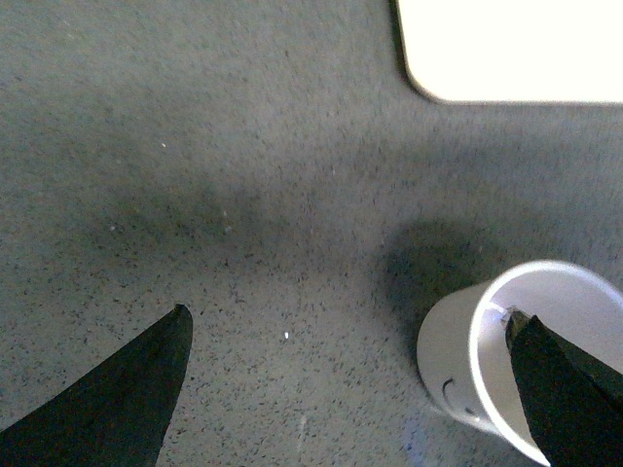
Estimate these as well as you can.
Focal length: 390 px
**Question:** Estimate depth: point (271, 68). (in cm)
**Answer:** 31.0cm

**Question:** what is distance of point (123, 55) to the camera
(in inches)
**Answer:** 11.8in

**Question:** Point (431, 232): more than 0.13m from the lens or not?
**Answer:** Yes

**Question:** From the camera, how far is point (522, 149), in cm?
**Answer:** 31.1cm

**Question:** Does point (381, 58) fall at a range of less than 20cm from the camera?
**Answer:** No

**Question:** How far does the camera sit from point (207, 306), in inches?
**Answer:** 9.6in

